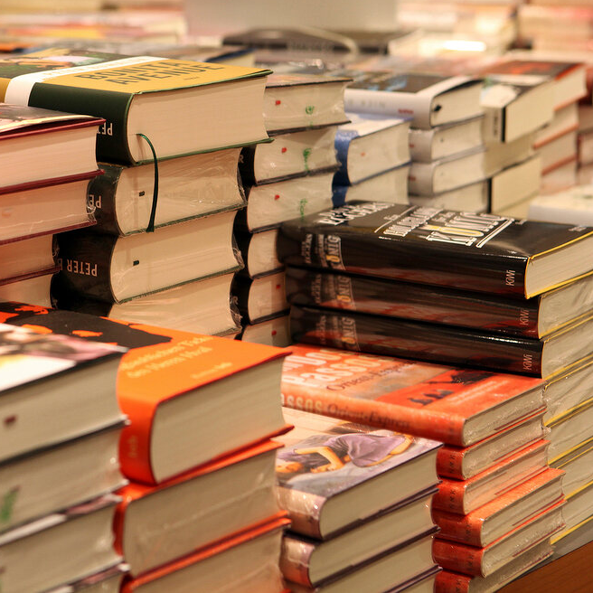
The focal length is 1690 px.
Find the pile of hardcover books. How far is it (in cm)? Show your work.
Position in the image: (144, 176)
Edges: (81, 51), (221, 332)
Size in pixels = √((221 - 81)² + (332 - 51)²) = 314 px
Physical size ≈ 19.8 cm
Depth = focal length · physical size / size in pixels = 1690 · 19.8 / 314 = 106.6 cm
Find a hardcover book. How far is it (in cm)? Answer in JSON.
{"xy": [125, 98], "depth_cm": 101.2}
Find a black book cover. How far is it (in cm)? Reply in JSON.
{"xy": [424, 244], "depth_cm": 110.5}
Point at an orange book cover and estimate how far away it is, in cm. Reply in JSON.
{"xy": [146, 368], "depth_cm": 89.6}
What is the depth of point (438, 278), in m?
1.102
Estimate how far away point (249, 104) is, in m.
1.090
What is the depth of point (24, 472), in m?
0.794
